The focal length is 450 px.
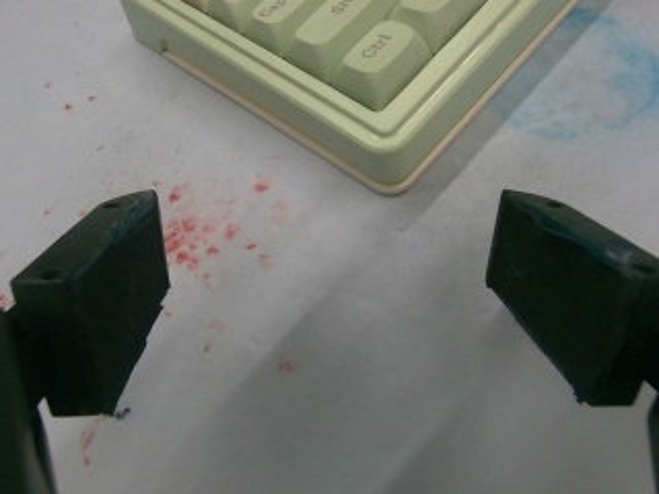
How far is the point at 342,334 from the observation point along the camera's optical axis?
0.386ft

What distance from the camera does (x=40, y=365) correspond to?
0.069 metres

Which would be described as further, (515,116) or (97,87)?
(97,87)

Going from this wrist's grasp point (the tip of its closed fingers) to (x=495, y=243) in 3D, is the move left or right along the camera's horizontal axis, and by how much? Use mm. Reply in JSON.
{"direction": "right", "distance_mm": 37}

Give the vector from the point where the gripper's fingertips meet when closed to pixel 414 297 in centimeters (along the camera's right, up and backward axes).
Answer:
(2.3, -1.8, -1.0)

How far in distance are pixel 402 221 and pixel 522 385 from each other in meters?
0.051

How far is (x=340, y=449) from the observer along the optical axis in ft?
0.348

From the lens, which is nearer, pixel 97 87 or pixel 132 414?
pixel 132 414

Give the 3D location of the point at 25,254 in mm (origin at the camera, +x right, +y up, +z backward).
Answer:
(-111, -3, -157)

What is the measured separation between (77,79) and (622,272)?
0.709ft

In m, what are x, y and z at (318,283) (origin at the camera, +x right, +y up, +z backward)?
(-0.003, -0.010, -0.125)

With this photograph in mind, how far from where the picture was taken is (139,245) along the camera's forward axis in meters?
0.088

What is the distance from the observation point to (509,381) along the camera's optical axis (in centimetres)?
10.4

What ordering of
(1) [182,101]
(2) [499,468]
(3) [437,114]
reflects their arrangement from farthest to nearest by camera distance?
(1) [182,101]
(3) [437,114]
(2) [499,468]

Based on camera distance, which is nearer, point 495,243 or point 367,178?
point 495,243

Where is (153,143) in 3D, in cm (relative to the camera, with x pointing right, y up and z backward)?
(-6.7, 3.9, -16.5)

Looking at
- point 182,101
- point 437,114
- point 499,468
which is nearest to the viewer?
point 499,468

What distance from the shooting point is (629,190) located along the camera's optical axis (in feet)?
0.380

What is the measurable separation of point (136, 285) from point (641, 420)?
0.350 feet

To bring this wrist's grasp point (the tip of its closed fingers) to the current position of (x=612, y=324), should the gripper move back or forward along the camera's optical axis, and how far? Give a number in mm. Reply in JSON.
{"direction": "back", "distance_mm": 35}

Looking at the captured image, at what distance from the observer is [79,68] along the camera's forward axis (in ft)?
0.648

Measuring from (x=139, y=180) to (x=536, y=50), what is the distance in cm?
13.8

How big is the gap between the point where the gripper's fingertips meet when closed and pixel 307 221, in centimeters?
2.7

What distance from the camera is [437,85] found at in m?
0.117

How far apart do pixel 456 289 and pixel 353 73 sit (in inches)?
2.43

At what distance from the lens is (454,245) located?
12.1 centimetres

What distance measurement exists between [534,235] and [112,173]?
0.476 feet
